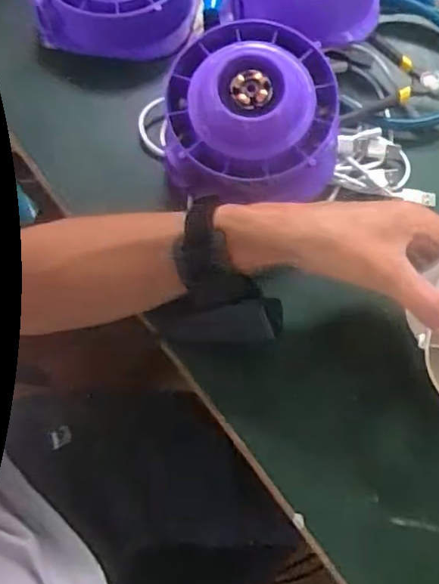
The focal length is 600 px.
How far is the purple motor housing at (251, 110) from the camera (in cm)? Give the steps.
Edge pixels: (251, 20), (251, 202)
Real size ≈ 14.2 cm
Size in pixels = 202 - 20 = 182 px
Depth = focal length × real size / size in pixels = 600 × 14.2 / 182 = 46.8 cm
